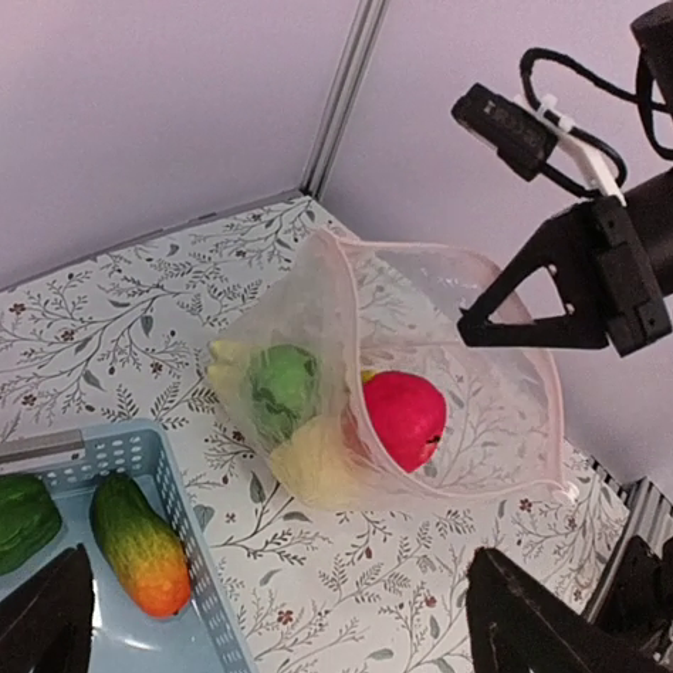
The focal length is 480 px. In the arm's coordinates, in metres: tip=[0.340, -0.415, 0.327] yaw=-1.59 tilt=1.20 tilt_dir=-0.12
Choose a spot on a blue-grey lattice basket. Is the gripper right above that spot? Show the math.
Blue-grey lattice basket: at (196, 645)
Going straight down, the gripper lands at: (180, 660)
Gap right in the image ≈ 0.013 m
Gap up in the image ≈ 0.014 m
Image right, in the arm's axes = (cos(yaw), sin(yaw)) = (cos(-1.59), sin(-1.59)) = (-0.019, -1.000)
Image up, in the arm's axes = (-sin(yaw), cos(yaw)) = (1.000, -0.019)
Move = gap right · image right + gap up · image up = 0.013 · (-0.019, -1.000) + 0.014 · (1.000, -0.019) = (0.014, -0.013) m
Goal = tip + move = (0.340, -0.415) + (0.014, -0.013) = (0.354, -0.428) m
Length of the move = √(0.014² + (-0.013)²) = 0.019 m
Lined up (within 0.02 m)? 0.019 < 0.02, so yes
